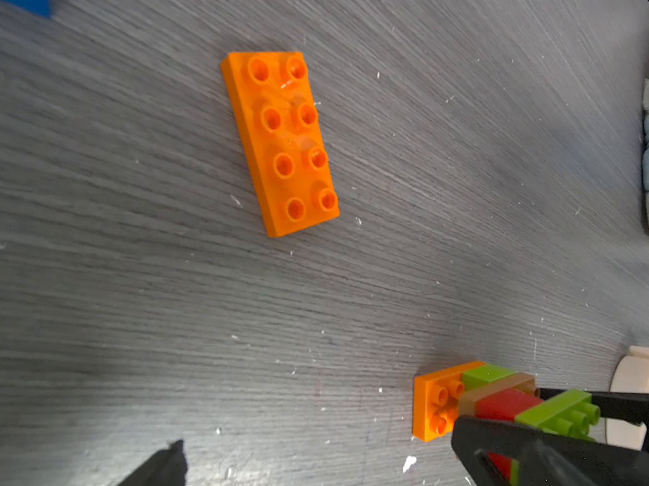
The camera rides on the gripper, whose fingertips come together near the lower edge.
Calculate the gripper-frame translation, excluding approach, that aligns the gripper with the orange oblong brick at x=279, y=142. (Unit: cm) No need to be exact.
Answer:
left: 3 cm, then up: 7 cm
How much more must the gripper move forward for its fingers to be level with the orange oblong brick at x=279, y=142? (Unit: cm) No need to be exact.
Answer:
about 8 cm
